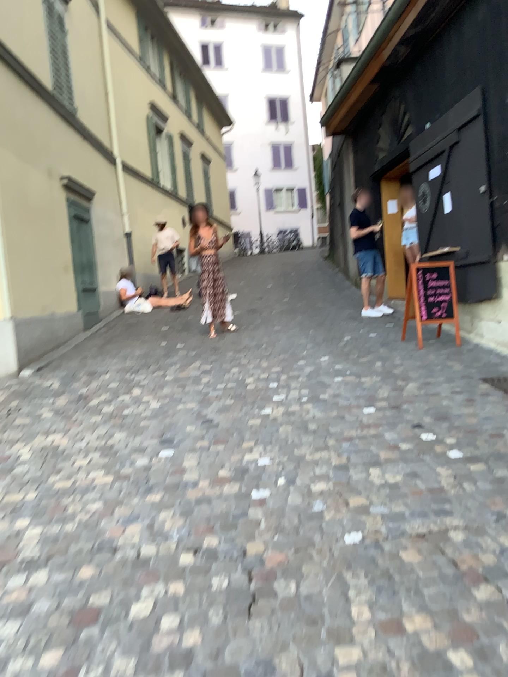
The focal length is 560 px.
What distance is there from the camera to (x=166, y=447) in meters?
3.82

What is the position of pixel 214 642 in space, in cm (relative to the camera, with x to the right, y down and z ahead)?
(-13, 109, 196)

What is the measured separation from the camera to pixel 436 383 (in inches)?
190

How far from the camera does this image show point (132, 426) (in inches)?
169

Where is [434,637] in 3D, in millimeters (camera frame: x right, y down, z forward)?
(616, 1042, 1912)

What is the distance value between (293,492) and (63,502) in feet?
4.19

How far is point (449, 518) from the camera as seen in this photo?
2.67 m

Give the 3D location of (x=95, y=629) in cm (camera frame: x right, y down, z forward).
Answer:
(-58, 110, 207)

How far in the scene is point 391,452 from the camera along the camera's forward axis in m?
3.50

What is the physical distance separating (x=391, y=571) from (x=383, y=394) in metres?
2.47

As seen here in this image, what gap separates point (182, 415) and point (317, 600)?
248cm

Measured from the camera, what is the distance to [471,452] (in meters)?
3.41

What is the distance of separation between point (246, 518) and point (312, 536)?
37 centimetres

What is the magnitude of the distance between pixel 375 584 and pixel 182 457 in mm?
1704

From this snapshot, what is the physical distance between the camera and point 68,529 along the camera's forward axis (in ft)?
9.26

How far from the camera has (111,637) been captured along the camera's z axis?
203cm

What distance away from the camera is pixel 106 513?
2.96 m
